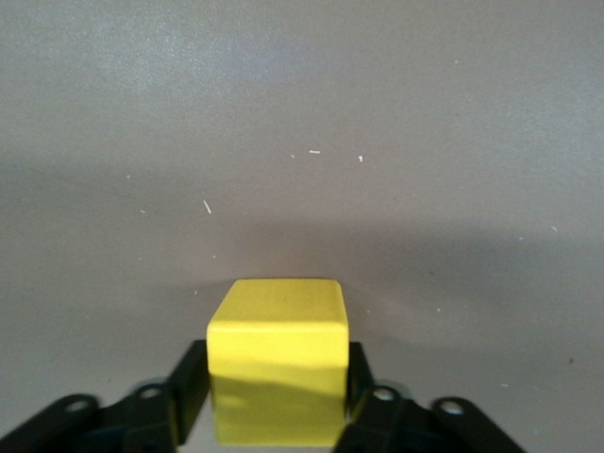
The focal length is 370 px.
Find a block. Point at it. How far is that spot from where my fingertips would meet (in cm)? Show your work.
Where the fingertips would meet: pixel (280, 360), depth ~ 16.4 cm
Block: pixel (277, 330), depth ~ 12.7 cm
Ahead = object depth - fingertip depth = 12.7 - 16.4 = -3.7 cm
Right of the fingertips ~ 0.2 cm
Down from the fingertips ~ -2.4 cm
Straight-line distance = sqrt(ahead**2 + right**2 + down**2) = sqrt((-3.7)**2 + 0.2**2 + (-2.4)**2) = 4.4 cm
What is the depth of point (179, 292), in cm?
17.6
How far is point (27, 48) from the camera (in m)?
0.156
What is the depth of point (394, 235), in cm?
16.9
